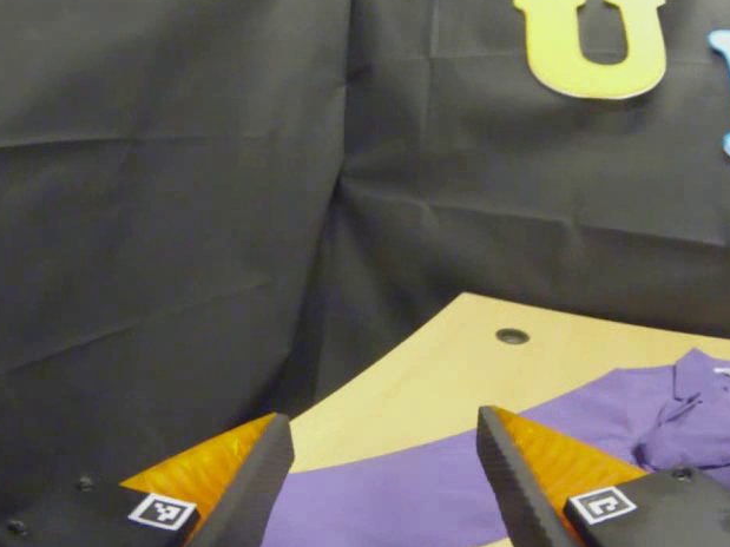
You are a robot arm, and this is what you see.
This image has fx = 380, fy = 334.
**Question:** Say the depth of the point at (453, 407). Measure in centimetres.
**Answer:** 40.6 centimeters

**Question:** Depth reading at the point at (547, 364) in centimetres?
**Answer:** 47.9 centimeters

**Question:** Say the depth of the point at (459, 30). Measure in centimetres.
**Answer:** 57.5 centimeters

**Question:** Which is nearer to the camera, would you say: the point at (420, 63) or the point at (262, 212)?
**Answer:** The point at (420, 63)

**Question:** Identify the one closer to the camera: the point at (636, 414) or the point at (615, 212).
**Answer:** The point at (636, 414)

